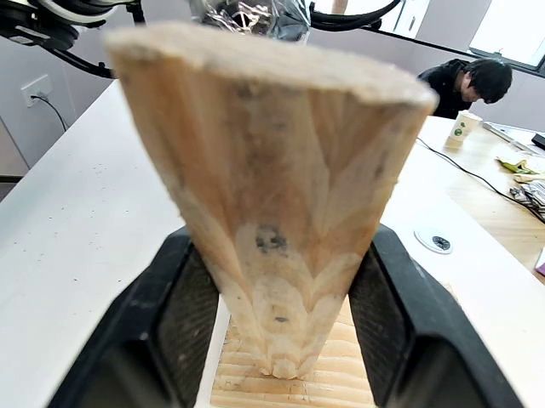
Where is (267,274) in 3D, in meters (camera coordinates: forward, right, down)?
(0.064, -0.003, 0.016)

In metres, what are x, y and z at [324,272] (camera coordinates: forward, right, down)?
(0.064, 0.011, 0.015)

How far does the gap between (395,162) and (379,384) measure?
2.08 inches

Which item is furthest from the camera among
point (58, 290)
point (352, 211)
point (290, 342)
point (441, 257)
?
point (441, 257)

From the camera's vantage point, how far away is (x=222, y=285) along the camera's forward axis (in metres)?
0.07

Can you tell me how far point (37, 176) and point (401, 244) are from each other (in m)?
0.44

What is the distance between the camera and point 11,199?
299mm

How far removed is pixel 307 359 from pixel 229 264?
0.208 ft

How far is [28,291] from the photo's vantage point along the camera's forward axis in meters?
0.22

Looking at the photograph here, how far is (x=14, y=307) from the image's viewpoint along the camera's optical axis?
0.21 meters

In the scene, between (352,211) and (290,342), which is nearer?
(352,211)

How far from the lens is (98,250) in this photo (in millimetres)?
264

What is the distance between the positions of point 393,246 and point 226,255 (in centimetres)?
4.2

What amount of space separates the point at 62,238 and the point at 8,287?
0.202 ft

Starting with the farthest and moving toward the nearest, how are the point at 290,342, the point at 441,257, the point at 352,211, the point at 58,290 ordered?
1. the point at 441,257
2. the point at 58,290
3. the point at 290,342
4. the point at 352,211

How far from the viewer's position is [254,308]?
3.02 inches

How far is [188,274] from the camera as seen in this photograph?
0.06m

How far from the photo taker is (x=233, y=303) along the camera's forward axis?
0.08 meters

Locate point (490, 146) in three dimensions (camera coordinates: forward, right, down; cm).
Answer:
(76.7, 62.6, -18.8)

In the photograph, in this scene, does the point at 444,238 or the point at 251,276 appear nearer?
the point at 251,276

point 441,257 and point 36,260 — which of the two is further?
point 441,257

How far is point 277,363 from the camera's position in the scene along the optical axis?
0.334 feet
